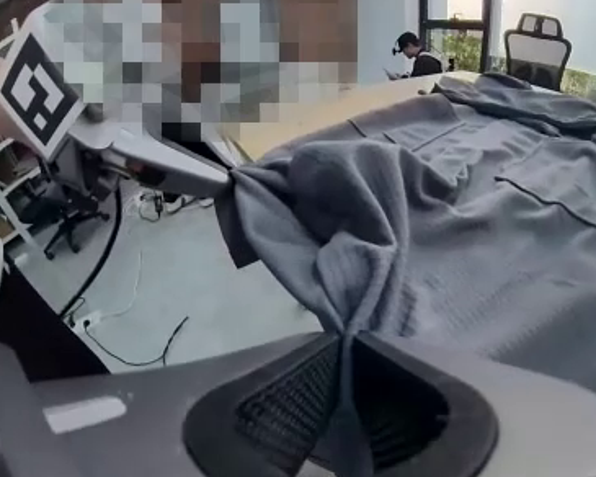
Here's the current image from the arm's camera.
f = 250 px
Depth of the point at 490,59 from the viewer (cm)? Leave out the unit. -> 160.2
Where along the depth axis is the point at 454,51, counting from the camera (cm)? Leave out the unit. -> 195.6
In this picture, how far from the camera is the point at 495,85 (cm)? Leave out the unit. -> 40.8
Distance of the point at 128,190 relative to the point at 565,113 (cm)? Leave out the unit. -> 312.3
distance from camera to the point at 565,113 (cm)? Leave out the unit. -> 26.4
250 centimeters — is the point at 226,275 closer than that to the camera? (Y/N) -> Y
